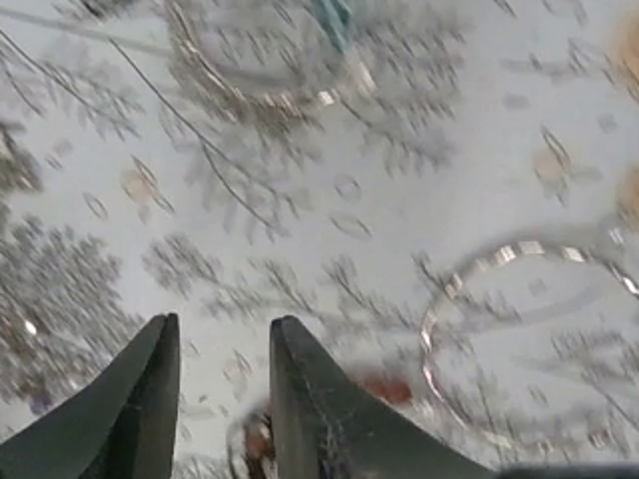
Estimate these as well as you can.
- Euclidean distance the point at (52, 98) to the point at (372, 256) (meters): 0.105
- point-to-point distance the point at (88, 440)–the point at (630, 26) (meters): 0.186
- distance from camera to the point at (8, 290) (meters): 0.238
